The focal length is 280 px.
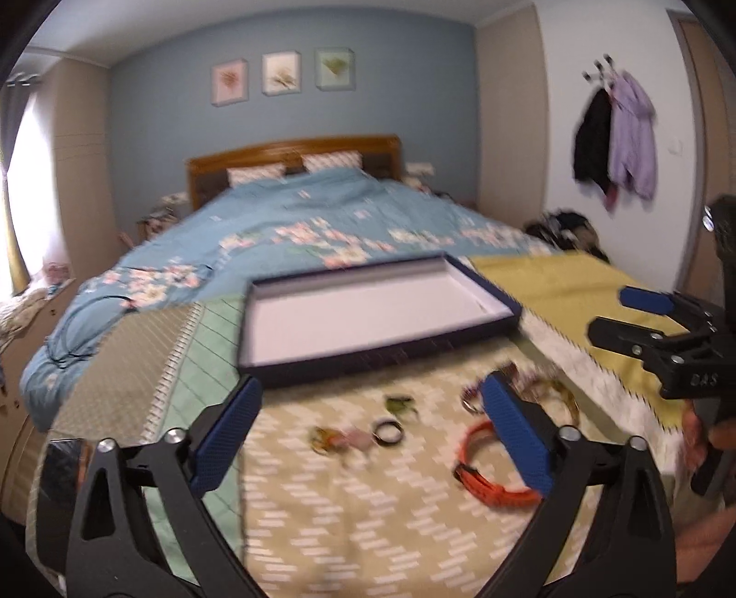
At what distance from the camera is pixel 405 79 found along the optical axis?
195.2 centimetres

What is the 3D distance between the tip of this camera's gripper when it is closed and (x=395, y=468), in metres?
0.088

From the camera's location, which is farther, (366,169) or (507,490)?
(366,169)

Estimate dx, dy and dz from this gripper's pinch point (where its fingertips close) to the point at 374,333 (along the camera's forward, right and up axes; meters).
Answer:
(0.172, 0.004, -0.005)

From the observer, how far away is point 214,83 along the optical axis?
1.593 m

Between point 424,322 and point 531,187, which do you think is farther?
point 531,187

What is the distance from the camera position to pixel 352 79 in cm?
187.6

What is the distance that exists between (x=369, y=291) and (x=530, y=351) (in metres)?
0.222

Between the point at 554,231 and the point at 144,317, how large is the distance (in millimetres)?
1922

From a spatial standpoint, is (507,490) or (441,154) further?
(441,154)

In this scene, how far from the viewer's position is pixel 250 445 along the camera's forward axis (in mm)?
175

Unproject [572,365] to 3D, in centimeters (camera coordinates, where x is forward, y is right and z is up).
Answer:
(23.2, 20.8, -7.1)

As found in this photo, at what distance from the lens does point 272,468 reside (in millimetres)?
160

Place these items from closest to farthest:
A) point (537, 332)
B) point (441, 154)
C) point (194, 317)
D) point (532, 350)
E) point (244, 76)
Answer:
point (532, 350) → point (537, 332) → point (194, 317) → point (244, 76) → point (441, 154)

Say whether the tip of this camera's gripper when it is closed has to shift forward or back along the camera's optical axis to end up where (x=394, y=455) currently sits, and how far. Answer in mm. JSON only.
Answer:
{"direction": "forward", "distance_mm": 43}

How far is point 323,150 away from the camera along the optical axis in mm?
2050

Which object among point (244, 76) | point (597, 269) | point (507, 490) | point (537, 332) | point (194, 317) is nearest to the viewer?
point (507, 490)

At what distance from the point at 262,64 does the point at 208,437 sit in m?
2.657

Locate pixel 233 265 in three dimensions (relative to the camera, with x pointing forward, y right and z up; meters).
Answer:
(0.623, -0.329, 0.075)

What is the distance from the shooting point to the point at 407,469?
162 millimetres

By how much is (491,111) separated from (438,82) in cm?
55.4

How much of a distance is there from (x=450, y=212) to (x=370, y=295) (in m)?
1.009

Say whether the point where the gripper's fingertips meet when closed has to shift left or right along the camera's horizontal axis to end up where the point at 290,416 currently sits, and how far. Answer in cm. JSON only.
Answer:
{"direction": "left", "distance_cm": 6.4}

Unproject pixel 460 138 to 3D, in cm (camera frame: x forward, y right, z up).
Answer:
(230.4, 84.8, 150.6)

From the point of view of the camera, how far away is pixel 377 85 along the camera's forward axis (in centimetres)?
194.3

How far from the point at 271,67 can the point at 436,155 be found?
5.556 feet

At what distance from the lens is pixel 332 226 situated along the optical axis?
0.979 m
